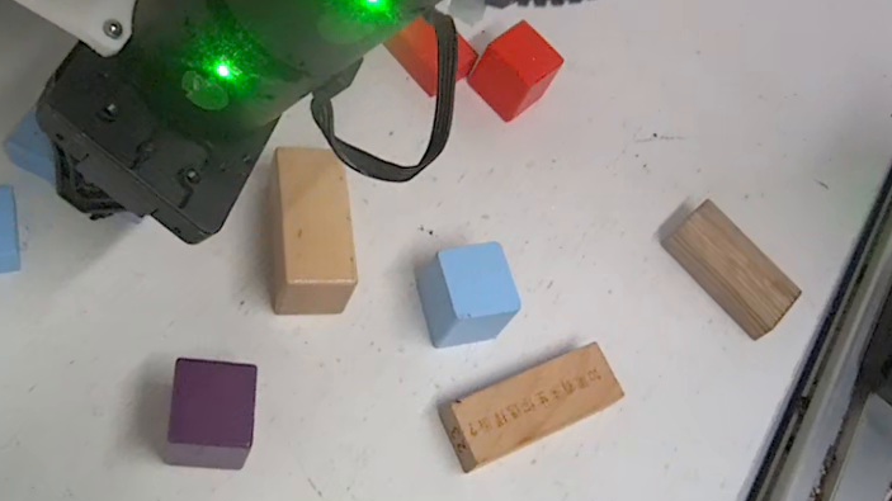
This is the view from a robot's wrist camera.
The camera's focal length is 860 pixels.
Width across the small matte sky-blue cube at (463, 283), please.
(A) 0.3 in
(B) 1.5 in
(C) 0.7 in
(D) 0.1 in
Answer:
B
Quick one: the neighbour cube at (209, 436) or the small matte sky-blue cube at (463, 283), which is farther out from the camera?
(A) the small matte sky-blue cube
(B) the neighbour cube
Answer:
A
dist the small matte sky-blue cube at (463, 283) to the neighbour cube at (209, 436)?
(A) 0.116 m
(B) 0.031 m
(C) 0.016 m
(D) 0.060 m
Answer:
A
